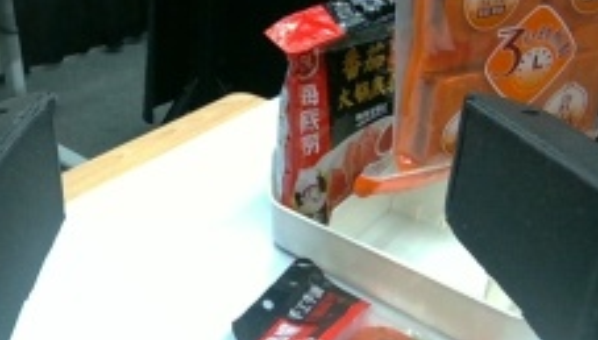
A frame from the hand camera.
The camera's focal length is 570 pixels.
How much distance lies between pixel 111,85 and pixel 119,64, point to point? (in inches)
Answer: Just about 10.2 in.
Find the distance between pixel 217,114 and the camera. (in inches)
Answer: Its depth is about 30.0 in.
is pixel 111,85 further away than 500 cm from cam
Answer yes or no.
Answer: no
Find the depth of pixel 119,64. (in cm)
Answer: Close to 262.2 cm.
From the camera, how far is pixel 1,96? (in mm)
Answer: Pixel 1,96 sits about 2198 mm away.
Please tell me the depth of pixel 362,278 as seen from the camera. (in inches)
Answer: Close to 17.8 in.
